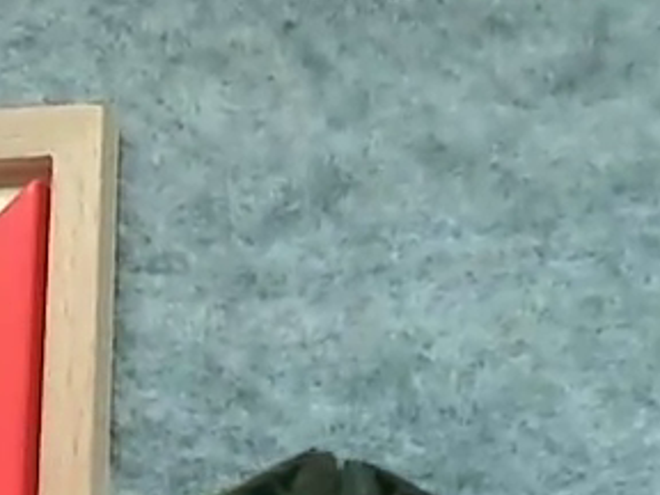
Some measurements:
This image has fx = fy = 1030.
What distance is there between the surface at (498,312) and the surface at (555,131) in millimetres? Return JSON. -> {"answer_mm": 37}
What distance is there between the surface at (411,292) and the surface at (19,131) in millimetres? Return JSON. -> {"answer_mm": 80}
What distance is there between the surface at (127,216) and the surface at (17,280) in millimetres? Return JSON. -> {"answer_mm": 24}
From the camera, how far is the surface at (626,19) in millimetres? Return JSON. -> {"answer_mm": 199}
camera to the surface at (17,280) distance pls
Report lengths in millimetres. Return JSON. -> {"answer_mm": 194}
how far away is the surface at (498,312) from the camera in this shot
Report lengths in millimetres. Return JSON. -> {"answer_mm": 188}
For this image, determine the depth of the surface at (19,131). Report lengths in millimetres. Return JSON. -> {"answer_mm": 203}
